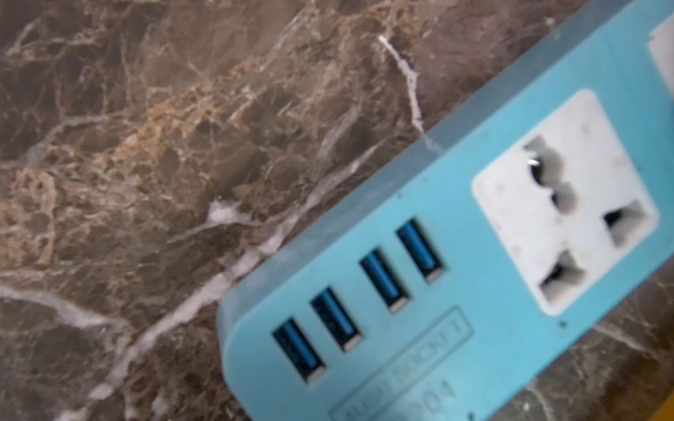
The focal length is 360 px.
Pick the farther one: pixel (16, 41) or pixel (552, 400). Use a full sentence.
Between pixel (16, 41) and pixel (552, 400), the greater distance from the camera belongs to pixel (552, 400).

Pick the farther one: pixel (213, 139) or pixel (307, 343). Use a full sentence.
Between pixel (213, 139) and pixel (307, 343), the greater distance from the camera belongs to pixel (213, 139).

Pick the farther one: pixel (340, 185) or pixel (503, 291). Use a full sentence.
Between pixel (340, 185) and pixel (503, 291), the greater distance from the camera belongs to pixel (340, 185).

Pixel (127, 401) — depth? Use a full sentence.
Pixel (127, 401) appears at a camera distance of 8.5 cm.

